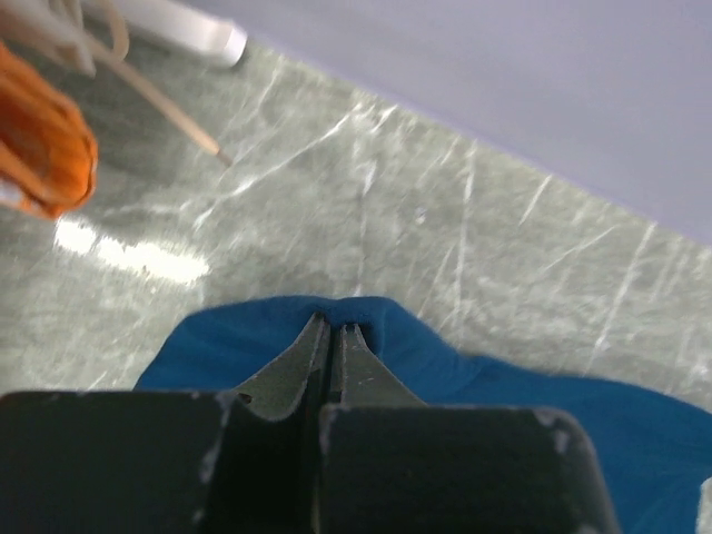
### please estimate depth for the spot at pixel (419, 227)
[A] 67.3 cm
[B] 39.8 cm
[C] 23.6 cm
B

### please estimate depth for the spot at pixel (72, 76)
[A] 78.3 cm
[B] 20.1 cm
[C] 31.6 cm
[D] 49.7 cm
C

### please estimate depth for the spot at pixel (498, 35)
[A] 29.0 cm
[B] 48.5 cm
A

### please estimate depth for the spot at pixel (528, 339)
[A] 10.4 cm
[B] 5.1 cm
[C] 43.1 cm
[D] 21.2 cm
C

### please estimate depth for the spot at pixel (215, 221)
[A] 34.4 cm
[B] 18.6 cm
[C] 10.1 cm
A

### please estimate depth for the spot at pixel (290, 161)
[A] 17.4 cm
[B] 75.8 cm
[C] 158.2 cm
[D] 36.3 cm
D

